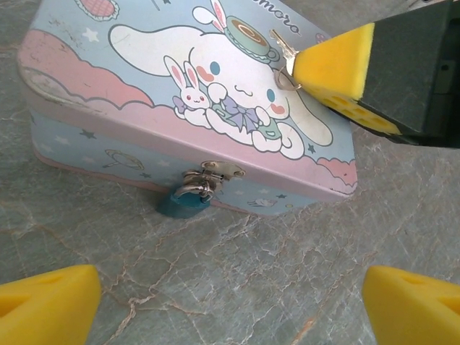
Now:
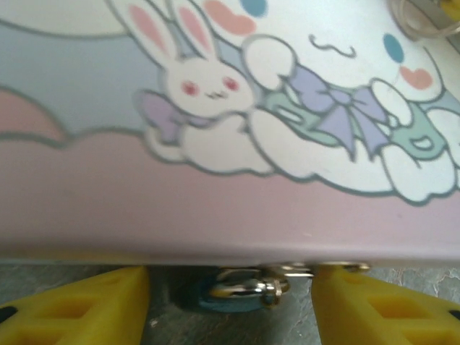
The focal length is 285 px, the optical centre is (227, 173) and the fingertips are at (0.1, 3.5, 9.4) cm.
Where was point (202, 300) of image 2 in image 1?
[173, 198]
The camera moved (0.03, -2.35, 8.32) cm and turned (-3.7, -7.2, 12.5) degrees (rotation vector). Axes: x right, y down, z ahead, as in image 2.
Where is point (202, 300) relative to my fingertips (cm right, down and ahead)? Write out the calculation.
In image 1: (173, 198)
Lens distortion: small
With the camera's turn undone = (173, 198) rotated by (3.7, 7.2, -12.5) degrees = (214, 186)
Parallax in y = 186 - 300 = -114 px
Pixels from centre = 186 - 173 = 13 px
Depth = (focal length * move down - pixels from centre * move ahead) / parallax = (285 * (-2.35) - 13 * 8.32) / (-114) = (-669.75 - 108.16) / (-114) = -777.91 / (-114) = 6.8 cm
Right of the camera = (x - centre x) * depth / focal length = (202 - 227) * 6.8 / 285 = -0.6 cm
Down from the camera = (y - centre y) * depth / focal length = (300 - 173) * 6.8 / 285 = 3.0 cm
From the fingertips = (right, down, depth) - fingertips = (-0.6, 3.0, 6.8) - (0.1, 3.5, 9.4) = (-0.7, -0.5, -2.6) cm
Is that point where the fingertips would close? maybe
